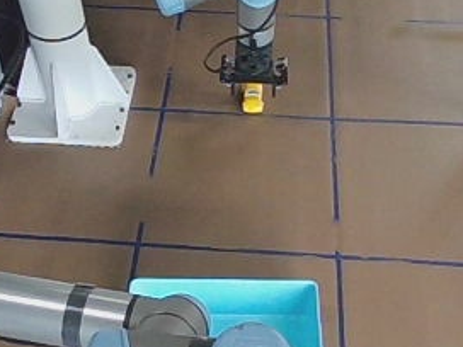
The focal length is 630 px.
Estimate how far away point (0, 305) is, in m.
0.709
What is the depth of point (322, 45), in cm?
162.3
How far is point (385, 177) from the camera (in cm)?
135.9
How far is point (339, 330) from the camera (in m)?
1.144
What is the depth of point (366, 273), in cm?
121.9
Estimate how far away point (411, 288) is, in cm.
119.7
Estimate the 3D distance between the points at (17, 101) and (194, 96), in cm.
41.6
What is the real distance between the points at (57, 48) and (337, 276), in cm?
73.8
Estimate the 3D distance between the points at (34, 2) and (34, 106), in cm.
29.2
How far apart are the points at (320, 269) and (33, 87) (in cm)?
79.2
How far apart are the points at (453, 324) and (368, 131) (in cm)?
51.8
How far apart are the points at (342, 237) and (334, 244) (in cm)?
2.3
